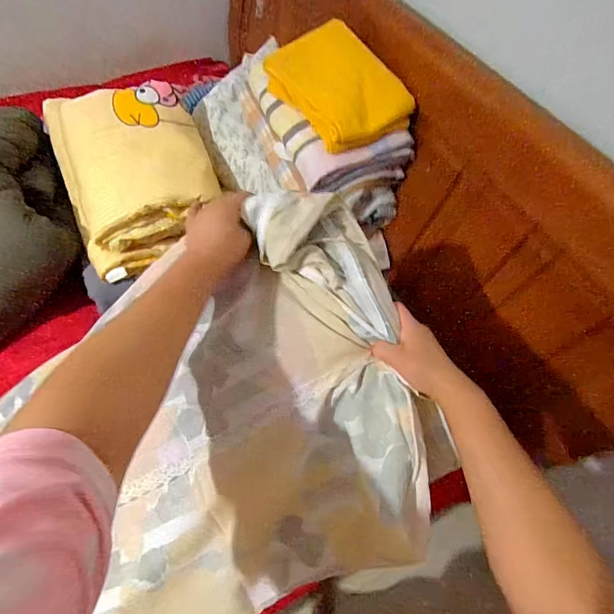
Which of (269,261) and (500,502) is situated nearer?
(500,502)

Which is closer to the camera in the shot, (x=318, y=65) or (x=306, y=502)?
(x=306, y=502)

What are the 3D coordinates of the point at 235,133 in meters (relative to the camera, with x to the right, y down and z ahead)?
(-0.176, -0.429, 0.926)

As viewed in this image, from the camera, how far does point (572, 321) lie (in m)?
0.690

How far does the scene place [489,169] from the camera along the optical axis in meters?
0.754

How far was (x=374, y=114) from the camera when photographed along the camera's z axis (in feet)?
2.475

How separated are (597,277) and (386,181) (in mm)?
449

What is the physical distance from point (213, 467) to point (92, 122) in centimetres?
77.6

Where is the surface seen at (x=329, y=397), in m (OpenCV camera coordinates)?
(0.027, 0.107, 0.443)

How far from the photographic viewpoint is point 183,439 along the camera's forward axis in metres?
0.452

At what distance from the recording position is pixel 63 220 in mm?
1012

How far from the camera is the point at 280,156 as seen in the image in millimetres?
852

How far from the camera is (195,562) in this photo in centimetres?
43.5

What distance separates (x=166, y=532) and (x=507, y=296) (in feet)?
2.378

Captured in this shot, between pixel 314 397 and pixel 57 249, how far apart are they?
940mm

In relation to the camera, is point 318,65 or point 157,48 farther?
point 157,48

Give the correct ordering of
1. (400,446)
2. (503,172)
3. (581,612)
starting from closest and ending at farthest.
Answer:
(581,612), (400,446), (503,172)

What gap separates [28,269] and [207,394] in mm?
846

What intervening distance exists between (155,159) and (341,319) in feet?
2.057

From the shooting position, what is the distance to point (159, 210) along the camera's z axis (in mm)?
783

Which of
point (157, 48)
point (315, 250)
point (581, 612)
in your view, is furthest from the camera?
point (157, 48)

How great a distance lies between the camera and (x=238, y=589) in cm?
43.9

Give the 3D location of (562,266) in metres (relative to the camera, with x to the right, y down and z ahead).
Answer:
(0.457, -0.073, 0.673)
